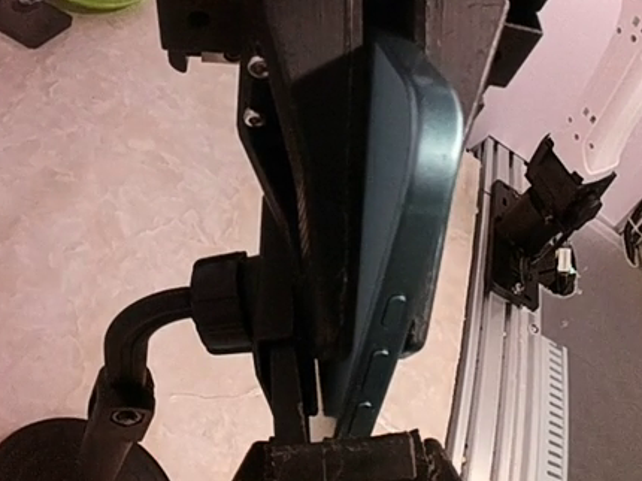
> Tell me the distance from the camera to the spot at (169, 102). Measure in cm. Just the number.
48.3
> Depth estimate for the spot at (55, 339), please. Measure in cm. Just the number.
30.1
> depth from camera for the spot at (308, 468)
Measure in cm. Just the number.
7.9
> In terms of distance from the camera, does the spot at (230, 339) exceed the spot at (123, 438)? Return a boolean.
false
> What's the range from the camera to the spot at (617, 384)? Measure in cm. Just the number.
52.5
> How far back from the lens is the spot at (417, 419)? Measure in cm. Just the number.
39.0
